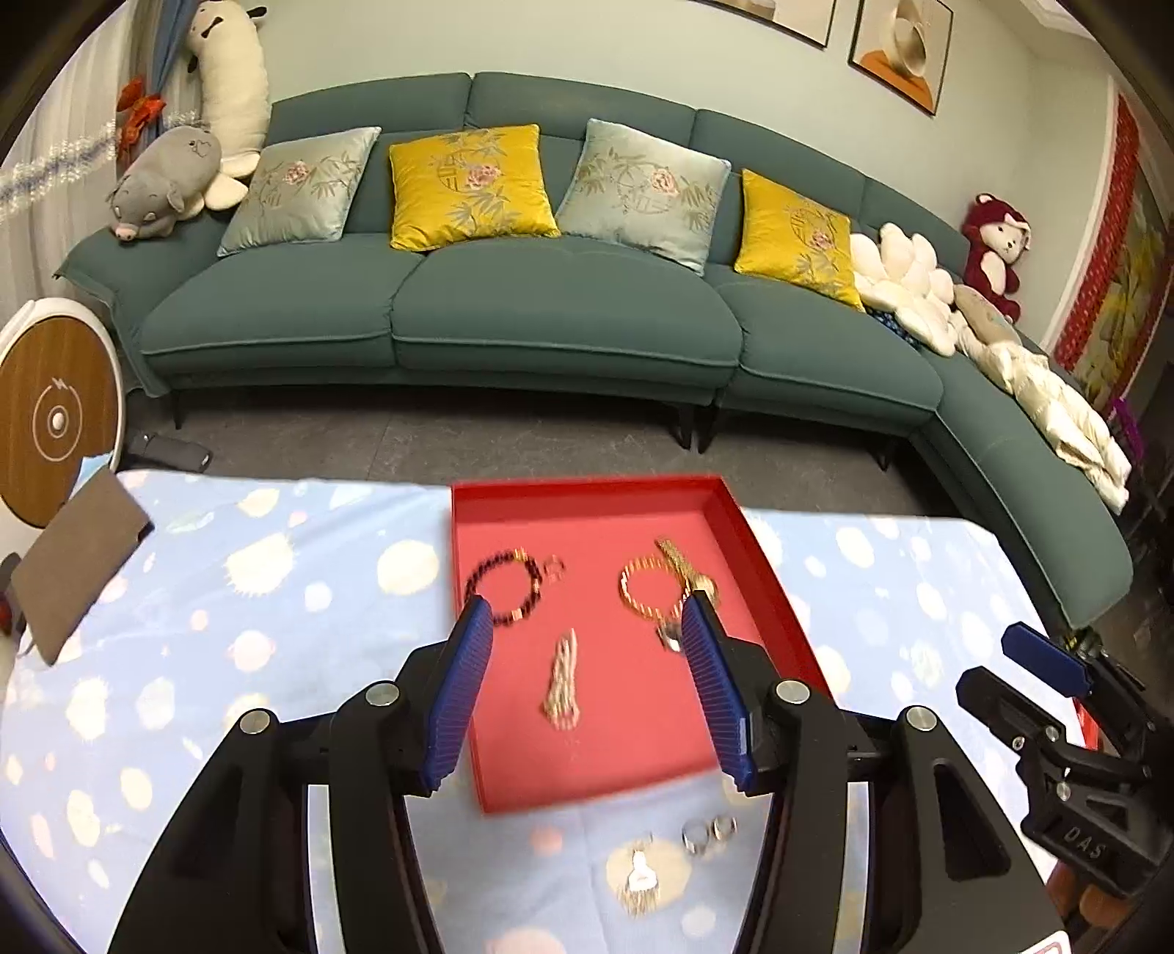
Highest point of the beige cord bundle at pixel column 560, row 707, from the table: 16 mm
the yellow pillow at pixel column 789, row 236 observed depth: 1065 mm
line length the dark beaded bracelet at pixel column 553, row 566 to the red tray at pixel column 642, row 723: 145 mm
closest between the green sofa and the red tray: The red tray
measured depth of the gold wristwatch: 374 mm
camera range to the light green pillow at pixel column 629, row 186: 990 mm
